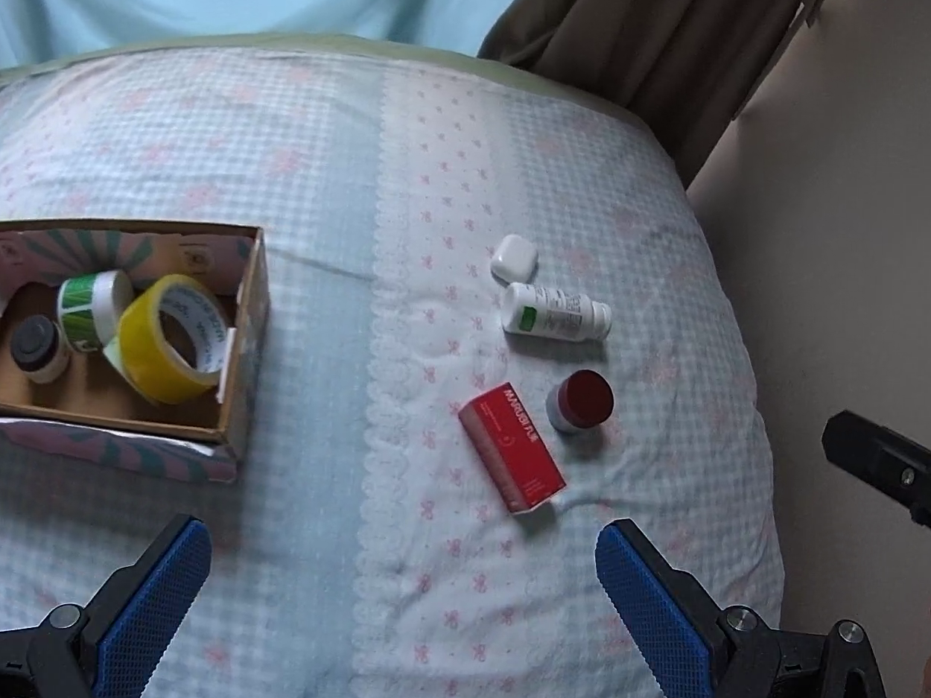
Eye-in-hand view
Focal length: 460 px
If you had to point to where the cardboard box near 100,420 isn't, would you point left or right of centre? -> right
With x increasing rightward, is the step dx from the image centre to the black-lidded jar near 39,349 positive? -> no
